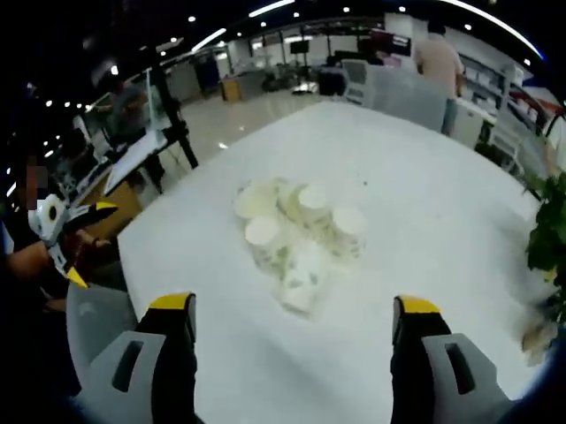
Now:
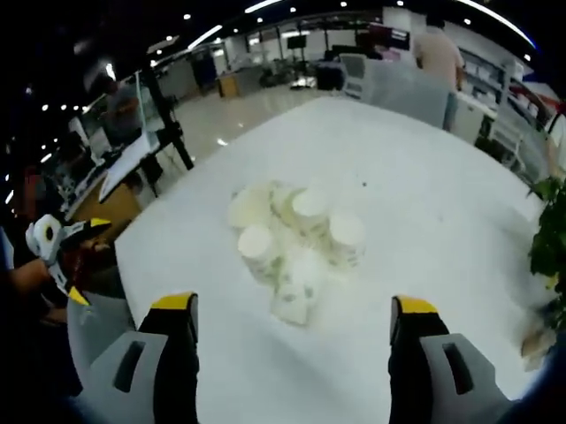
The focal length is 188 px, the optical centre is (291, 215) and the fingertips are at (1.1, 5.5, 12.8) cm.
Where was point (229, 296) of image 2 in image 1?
[233, 287]
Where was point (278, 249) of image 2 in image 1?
[283, 239]
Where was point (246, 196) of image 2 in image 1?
[251, 191]
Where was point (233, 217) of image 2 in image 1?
[240, 208]
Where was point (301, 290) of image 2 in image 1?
[306, 277]
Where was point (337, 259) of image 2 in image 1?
[340, 249]
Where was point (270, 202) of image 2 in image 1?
[276, 197]
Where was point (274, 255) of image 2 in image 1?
[280, 245]
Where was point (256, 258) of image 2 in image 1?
[262, 246]
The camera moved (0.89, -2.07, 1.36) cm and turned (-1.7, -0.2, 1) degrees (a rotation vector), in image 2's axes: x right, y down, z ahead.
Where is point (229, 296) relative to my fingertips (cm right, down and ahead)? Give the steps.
Match in image 1: (233, 287)
Lens distortion: too large to triangulate
Estimated depth: about 28.7 cm
Right of the camera: about -10.7 cm
Down from the camera: about 13.9 cm
Offset = (right, down, depth) - fingertips = (-10.7, 13.9, 28.7) - (1.1, 5.5, 12.8) = (-11.8, 8.4, 15.9) cm
Between the fingers? no
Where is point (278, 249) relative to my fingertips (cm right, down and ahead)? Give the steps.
Match in image 1: (283, 239)
Lens distortion: small
Without the rotation = (283, 239) rotated by (1.7, 0.2, -1) degrees = (284, 233)
Disparity in y = 233 - 249 = -16 px
Pixels from centre = 233 - 215 = 18 px
Depth = (focal length * move down - pixels from centre * move ahead) / disparity = (188 * (-2.07) - 18 * 1.36) / (-16) = (-389.16 - 24.48) / (-16) = -413.64 / (-16) = 25.9 cm
Right of the camera: about -1.9 cm
Down from the camera: about 4.8 cm
Offset = (right, down, depth) - fingertips = (-1.9, 4.8, 25.9) - (1.1, 5.5, 12.8) = (-3.0, -0.7, 13.1) cm
Between the fingers? no
